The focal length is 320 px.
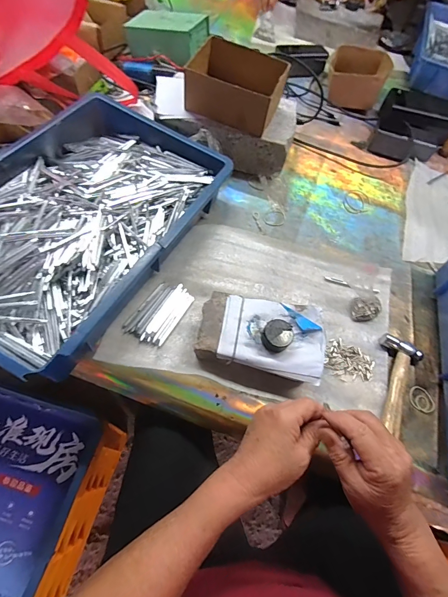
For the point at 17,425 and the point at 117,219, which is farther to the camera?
the point at 17,425

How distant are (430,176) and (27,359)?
0.78 m

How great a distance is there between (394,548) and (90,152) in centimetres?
64.0

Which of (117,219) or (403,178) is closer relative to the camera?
(117,219)

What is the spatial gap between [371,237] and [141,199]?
40.8 cm

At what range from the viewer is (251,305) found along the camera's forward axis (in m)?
0.44

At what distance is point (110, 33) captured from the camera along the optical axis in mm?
722

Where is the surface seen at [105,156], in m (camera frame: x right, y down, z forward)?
(-0.196, -0.234, 0.530)

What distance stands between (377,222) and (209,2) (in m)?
0.83

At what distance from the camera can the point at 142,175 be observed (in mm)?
523

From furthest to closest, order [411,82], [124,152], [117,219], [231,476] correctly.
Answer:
[411,82] > [124,152] > [117,219] > [231,476]

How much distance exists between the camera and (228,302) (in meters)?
0.44

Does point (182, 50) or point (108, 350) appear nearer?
point (108, 350)

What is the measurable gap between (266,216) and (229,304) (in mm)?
218

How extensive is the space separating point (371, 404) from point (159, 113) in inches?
22.36

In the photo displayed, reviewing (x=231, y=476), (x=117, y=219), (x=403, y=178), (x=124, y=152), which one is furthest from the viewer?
(x=403, y=178)

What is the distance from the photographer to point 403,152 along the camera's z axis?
669mm

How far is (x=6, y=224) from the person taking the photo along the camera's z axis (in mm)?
438

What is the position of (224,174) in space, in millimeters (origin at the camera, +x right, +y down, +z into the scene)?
(0, -198, 513)

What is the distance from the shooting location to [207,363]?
438mm

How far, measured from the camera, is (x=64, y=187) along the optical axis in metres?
0.48

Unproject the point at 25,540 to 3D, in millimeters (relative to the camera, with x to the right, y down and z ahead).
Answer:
(-325, 395, 526)

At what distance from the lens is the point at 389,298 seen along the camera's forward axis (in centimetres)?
51.7
